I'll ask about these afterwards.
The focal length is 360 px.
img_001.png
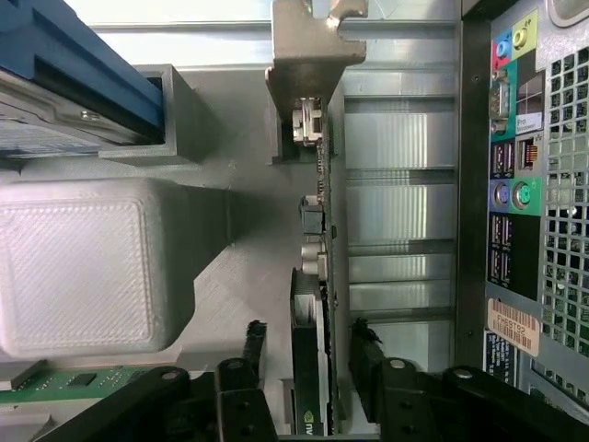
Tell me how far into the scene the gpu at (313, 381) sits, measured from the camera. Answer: 125 mm.
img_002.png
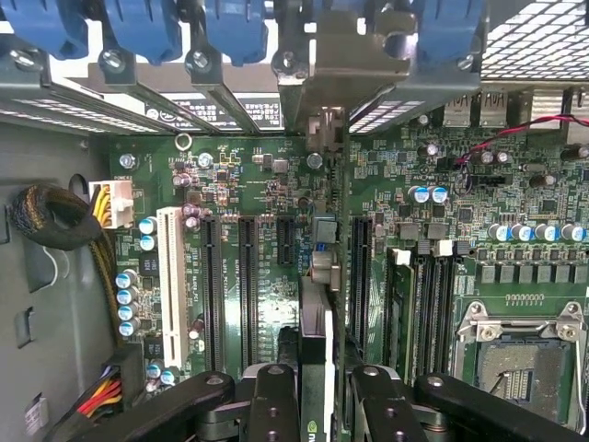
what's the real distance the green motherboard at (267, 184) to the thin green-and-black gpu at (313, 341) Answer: 101 mm.
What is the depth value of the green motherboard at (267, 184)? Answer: 195 mm.
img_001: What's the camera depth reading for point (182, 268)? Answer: 63 mm.
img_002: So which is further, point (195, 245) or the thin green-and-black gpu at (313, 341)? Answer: Point (195, 245).
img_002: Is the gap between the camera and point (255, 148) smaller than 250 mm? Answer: Yes.
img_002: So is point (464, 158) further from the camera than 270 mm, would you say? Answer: No.
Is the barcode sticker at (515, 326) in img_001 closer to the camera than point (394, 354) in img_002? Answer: Yes.
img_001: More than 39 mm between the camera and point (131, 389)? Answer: Yes.
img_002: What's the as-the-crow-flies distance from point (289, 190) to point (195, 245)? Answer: 60 mm.
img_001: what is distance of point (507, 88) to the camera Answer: 167 mm.
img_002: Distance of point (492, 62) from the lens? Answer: 132 mm.
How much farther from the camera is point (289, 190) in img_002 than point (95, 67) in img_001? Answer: 97 mm.
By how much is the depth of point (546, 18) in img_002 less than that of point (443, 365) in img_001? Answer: 117 mm.
